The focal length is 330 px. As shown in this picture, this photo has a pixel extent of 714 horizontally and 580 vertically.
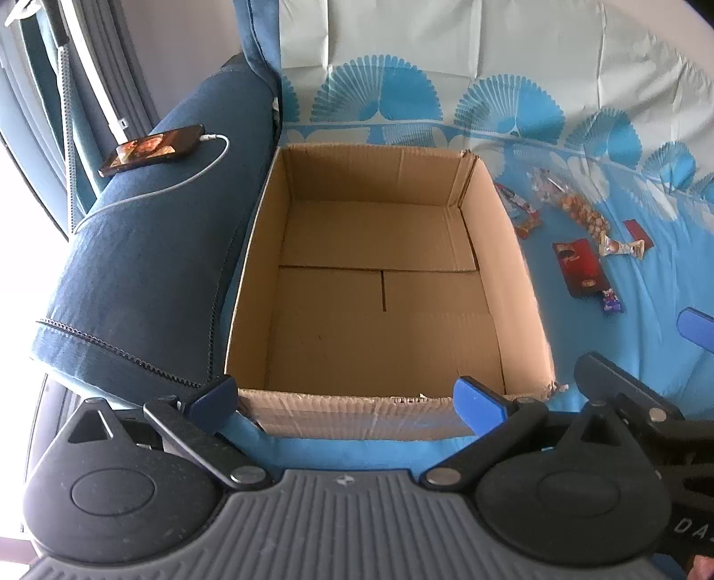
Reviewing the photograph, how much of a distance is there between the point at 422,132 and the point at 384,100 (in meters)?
0.11

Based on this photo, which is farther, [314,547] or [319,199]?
[319,199]

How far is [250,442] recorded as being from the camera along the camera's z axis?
33.5 cm

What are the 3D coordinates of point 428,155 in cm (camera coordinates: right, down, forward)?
(11.0, -19.7, 42.1)

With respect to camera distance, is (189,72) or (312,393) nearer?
(312,393)

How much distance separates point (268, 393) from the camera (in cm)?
23.8

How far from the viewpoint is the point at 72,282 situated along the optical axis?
25.7 centimetres

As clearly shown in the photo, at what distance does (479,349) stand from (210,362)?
30.8 cm

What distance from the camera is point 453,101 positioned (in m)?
0.59

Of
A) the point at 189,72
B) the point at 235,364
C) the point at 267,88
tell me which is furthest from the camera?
the point at 189,72

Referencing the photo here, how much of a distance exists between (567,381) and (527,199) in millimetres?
352

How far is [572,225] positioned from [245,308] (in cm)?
57.6

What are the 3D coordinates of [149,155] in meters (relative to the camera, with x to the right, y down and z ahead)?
(-0.266, -0.191, 0.359)

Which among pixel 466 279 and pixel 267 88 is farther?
pixel 267 88

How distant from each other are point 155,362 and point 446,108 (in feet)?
2.24

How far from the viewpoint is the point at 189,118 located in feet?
1.44

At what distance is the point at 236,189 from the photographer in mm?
450

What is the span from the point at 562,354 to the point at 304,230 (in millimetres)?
403

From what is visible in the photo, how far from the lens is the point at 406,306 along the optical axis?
402 mm

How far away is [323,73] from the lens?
567mm

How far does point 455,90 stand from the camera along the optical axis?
0.58 meters

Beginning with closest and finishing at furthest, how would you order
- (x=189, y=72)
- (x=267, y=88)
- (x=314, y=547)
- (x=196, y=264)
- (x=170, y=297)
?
1. (x=314, y=547)
2. (x=170, y=297)
3. (x=196, y=264)
4. (x=267, y=88)
5. (x=189, y=72)

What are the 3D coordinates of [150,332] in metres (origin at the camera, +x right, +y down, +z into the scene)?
(-0.191, 0.033, 0.280)
